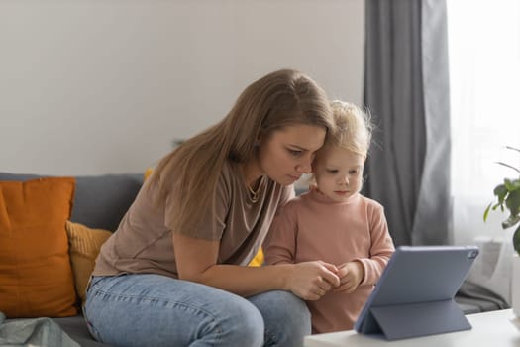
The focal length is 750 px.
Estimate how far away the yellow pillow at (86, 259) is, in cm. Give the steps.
Edges: (110, 231), (81, 301)
True span ≈ 23.4 cm
Apparent span = sqrt((110 - 81)^2 + (301 - 231)^2) = 76 px
Depth = focal length * true span / apparent span = 750 * 23.4 / 76 = 230.9 cm
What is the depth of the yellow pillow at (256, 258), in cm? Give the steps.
Edges: (261, 248), (249, 266)
True span ≈ 7.4 cm
Apparent span = sqrt((261 - 249)^2 + (266 - 248)^2) = 22 px
Depth = focal length * true span / apparent span = 750 * 7.4 / 22 = 252.3 cm
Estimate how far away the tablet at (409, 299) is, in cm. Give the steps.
Edges: (354, 325), (471, 325)
True span ≈ 23.1 cm
Apparent span = 471 - 354 = 117 px
Depth = focal length * true span / apparent span = 750 * 23.1 / 117 = 148.1 cm
